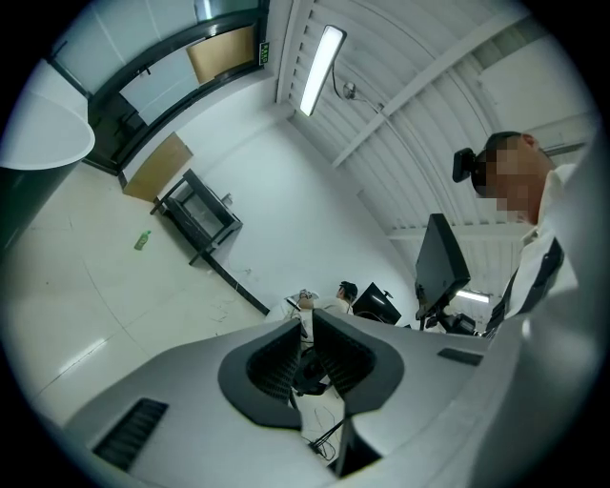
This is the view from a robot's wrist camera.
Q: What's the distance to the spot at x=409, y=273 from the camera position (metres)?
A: approximately 2.98 meters
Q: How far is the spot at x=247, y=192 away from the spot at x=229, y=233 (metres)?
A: approximately 0.72 meters
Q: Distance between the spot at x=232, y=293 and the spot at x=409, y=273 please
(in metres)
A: approximately 3.74 meters
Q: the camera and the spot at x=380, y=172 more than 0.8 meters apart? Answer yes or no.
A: yes
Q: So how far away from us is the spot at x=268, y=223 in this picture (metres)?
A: approximately 2.21 meters
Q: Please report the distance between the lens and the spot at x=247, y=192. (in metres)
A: approximately 2.12 meters
